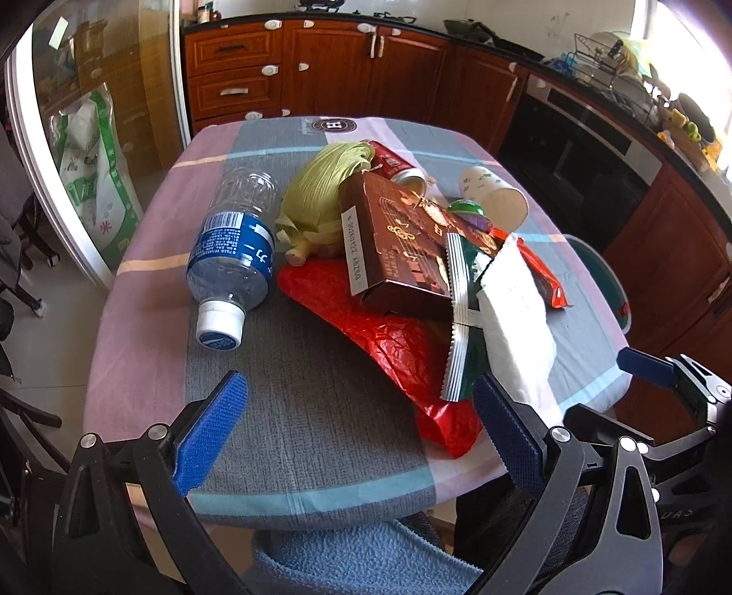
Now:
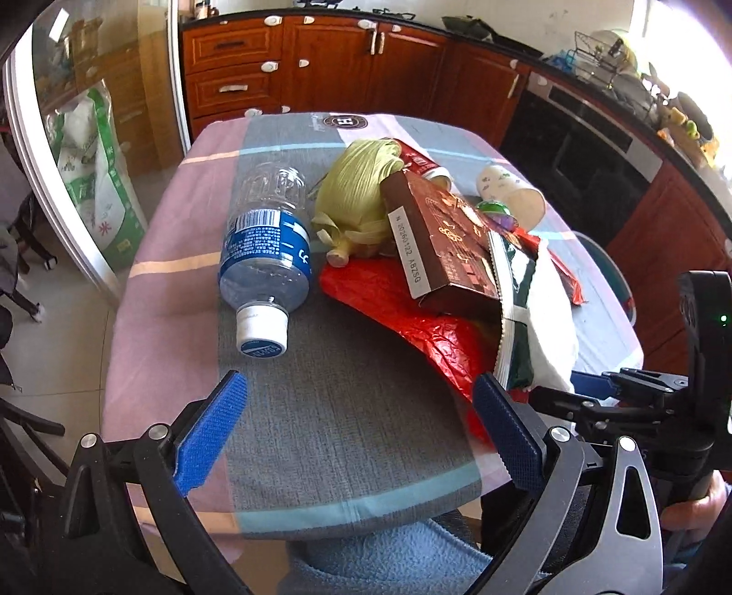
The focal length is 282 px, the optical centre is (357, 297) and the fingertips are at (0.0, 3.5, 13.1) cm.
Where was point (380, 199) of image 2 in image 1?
[338, 200]
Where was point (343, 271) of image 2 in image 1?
[300, 270]
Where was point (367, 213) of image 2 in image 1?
[324, 213]
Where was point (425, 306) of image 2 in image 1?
[368, 304]
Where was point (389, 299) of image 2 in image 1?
[336, 297]
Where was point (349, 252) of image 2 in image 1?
[307, 252]
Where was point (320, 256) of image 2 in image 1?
[283, 257]
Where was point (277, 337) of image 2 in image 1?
[231, 330]
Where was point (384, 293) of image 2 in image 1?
[333, 291]
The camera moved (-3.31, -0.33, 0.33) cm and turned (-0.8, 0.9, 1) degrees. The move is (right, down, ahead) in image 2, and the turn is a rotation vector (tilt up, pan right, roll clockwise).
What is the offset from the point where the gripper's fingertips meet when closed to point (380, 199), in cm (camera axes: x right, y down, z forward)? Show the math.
Same point in image 1: (338, 200)
Lens distortion: small
Corrected for the turn = (338, 200) rotated by (0.8, -0.9, -1) degrees = (332, 196)
Shift in x = 332 - 380 = -48 px
Pixels from centre = 332 - 357 = -25 px
Depth = (focal length * move right - pixels from centre * move ahead) / shift = (282 * (-3.31) - (-25) * 0.33) / (-48) = (-933.42 - (-8.25)) / (-48) = -925.17 / (-48) = 19.3 cm
Right of the camera: about 1.6 cm
Down from the camera: about -7.0 cm
Offset = (right, down, depth) - fingertips = (1.6, -7.0, 19.3) - (0.0, 3.5, 13.1) = (1.6, -10.5, 6.2) cm
Between the fingers? no
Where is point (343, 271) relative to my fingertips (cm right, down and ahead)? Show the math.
Same point in image 1: (300, 270)
Lens distortion: small
Corrected for the turn = (300, 270) rotated by (0.8, -0.9, -1) degrees = (295, 267)
Shift in x = 295 - 343 = -48 px
Pixels from centre = 295 - 357 = -62 px
Depth = (focal length * move right - pixels from centre * move ahead) / shift = (282 * (-3.31) - (-62) * 0.33) / (-48) = (-933.42 - (-20.46)) / (-48) = -912.96 / (-48) = 19.0 cm
Right of the camera = (x - centre x) * depth / focal length = (343 - 357) * 19.0 / 282 = -0.9 cm
Down from the camera = (y - centre y) * depth / focal length = (271 - 297) * 19.0 / 282 = -1.8 cm
Offset = (right, down, depth) - fingertips = (-0.9, -1.8, 19.0) - (0.0, 3.5, 13.1) = (-0.9, -5.3, 5.9) cm
Between the fingers? no
